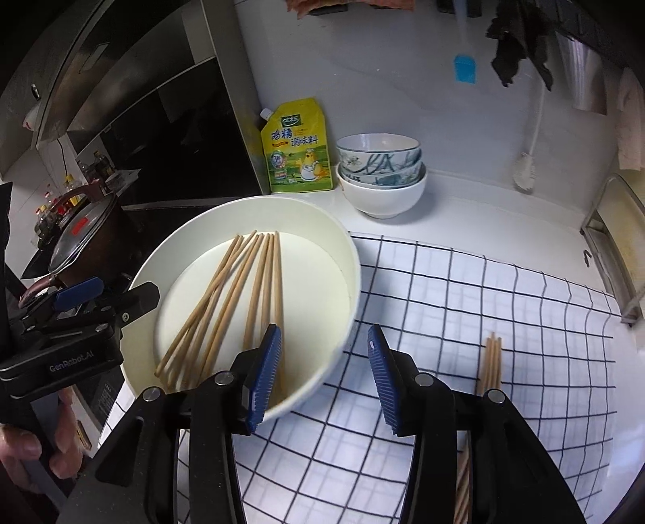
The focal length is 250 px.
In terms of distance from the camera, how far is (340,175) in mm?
333

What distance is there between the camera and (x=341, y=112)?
349mm

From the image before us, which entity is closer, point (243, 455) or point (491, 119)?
point (243, 455)

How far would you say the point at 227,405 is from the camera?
67 mm

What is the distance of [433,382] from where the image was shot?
2.87 inches

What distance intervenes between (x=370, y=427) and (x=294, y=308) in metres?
0.148

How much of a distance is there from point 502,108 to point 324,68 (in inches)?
11.30

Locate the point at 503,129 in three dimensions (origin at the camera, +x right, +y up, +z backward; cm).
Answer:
(28.4, 23.0, -26.3)

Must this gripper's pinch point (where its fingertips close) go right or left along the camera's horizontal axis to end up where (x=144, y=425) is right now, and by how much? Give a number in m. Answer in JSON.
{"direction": "left", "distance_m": 0.056}

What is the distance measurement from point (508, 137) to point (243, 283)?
0.459 m

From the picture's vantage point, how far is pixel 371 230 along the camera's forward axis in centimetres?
36.2

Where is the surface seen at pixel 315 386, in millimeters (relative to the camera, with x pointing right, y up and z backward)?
(-6, -79, -164)

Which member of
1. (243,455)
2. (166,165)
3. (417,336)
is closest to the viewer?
(243,455)

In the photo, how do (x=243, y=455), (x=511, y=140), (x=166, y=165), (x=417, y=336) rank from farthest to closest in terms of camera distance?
(x=166, y=165) → (x=511, y=140) → (x=417, y=336) → (x=243, y=455)

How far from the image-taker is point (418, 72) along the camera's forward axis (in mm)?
254

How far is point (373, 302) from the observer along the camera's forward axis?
28.3cm

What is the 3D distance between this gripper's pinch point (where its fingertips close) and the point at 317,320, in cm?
12.6

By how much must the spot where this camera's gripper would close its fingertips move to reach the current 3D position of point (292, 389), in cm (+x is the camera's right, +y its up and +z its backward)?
(-3.0, -6.9, -8.1)

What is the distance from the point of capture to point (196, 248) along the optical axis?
0.336m

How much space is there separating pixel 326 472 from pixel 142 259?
0.409 metres

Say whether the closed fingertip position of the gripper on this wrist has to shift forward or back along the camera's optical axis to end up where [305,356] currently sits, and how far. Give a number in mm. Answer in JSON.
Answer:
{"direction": "forward", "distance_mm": 102}

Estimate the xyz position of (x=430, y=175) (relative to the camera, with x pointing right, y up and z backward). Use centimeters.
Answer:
(18.6, 17.3, -37.7)

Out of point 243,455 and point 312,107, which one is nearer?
point 243,455

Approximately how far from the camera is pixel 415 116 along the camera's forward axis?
0.314 metres

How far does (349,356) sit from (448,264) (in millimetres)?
166

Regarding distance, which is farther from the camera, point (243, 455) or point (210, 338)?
point (210, 338)

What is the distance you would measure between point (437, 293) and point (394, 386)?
22.9 centimetres
